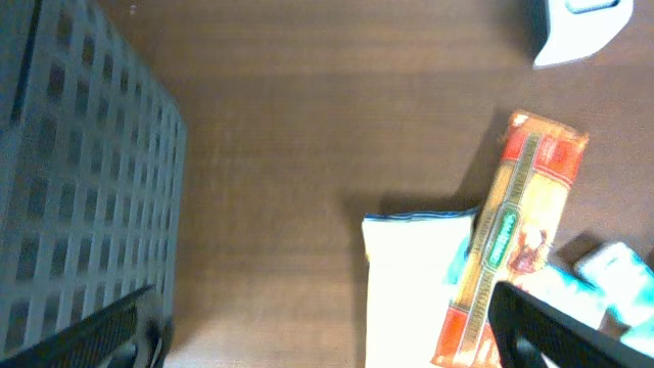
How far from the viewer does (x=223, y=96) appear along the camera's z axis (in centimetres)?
46.2

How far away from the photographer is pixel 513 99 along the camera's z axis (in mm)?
441

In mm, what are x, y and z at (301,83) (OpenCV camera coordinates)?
(-38, -140, 459)

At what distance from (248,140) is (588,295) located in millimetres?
448

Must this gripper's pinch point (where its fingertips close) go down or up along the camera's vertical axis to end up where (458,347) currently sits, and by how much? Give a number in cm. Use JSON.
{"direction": "down", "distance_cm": 13.6}

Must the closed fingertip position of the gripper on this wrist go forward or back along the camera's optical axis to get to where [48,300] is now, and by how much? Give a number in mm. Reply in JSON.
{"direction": "forward", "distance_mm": 104}

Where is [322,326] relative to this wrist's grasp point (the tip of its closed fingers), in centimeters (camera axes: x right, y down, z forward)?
(-0.7, 13.8, 30.6)

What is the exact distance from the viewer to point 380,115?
446mm

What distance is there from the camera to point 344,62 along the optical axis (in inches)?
18.18

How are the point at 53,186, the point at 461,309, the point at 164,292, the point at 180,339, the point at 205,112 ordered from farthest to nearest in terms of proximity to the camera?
the point at 205,112, the point at 180,339, the point at 164,292, the point at 461,309, the point at 53,186

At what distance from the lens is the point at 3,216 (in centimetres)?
15.9

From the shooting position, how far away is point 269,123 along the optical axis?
451 millimetres

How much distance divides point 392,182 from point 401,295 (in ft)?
0.459

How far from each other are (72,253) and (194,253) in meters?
0.210

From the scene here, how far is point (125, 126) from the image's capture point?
0.281m

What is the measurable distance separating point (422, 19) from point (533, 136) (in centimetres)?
22.1

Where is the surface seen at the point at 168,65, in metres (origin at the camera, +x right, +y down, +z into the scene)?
(-0.232, -0.171, 0.474)

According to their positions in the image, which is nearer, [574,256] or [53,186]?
[53,186]

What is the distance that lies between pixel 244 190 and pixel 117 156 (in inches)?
7.14

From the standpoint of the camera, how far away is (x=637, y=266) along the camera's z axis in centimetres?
36.8

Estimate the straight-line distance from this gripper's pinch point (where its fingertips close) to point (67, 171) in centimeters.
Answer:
20.8

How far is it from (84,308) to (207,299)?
0.190 metres

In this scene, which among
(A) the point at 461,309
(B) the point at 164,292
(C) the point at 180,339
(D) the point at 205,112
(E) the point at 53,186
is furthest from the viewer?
(D) the point at 205,112

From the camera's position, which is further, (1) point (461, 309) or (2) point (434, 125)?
(2) point (434, 125)

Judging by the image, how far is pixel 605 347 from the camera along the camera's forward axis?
0.206ft

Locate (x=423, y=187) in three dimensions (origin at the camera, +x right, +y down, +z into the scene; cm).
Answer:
(12.1, 0.4, 42.6)
